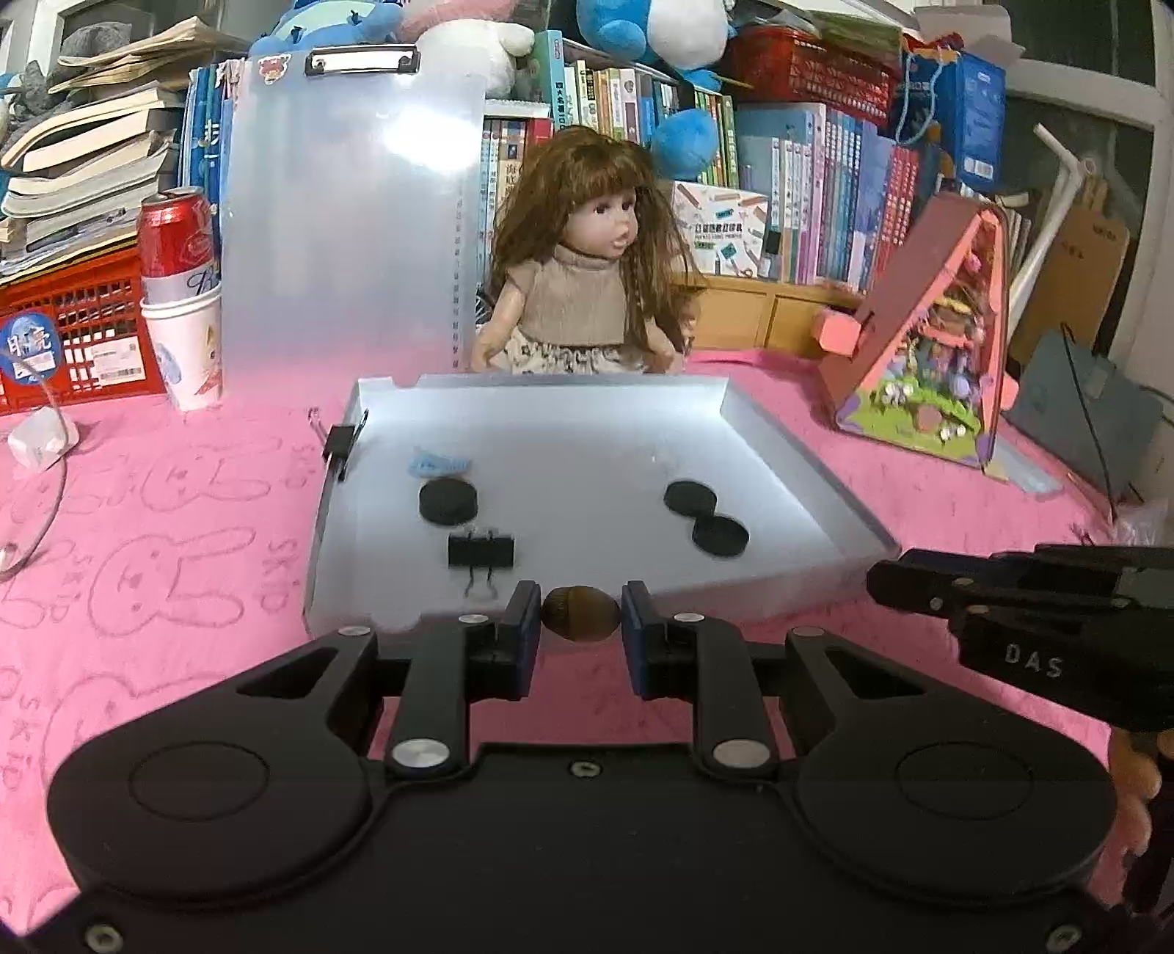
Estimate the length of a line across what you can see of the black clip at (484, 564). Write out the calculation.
True size ≈ 3.3 cm
Edges: (448, 564), (513, 564)
Size in pixels = 513 - 448 = 65 px
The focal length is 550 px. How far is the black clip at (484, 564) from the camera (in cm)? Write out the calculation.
Distance = focal length * true size / size in pixels = 550 * 3.3 / 65 = 27.9 cm
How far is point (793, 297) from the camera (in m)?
0.589
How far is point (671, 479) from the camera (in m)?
0.367
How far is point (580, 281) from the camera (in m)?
0.446
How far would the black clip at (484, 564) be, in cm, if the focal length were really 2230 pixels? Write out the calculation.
Distance = focal length * true size / size in pixels = 2230 * 3.3 / 65 = 113.2 cm
